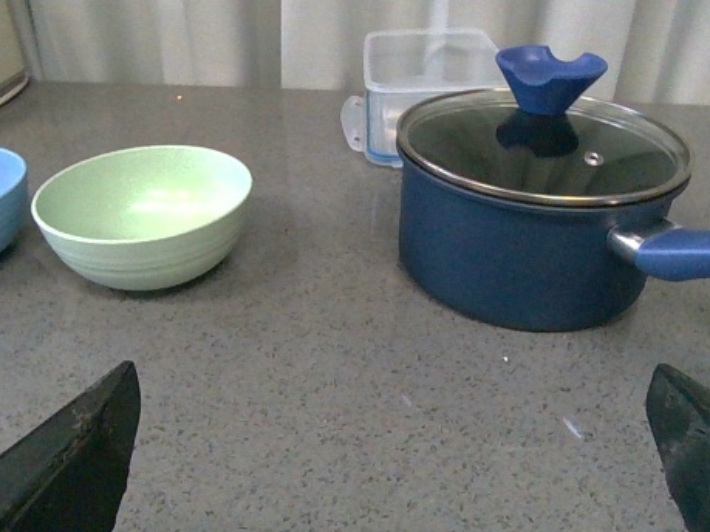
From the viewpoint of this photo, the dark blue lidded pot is 31 cm away.
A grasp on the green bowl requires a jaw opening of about 12 cm.
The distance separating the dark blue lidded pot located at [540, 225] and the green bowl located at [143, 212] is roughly 27 cm.
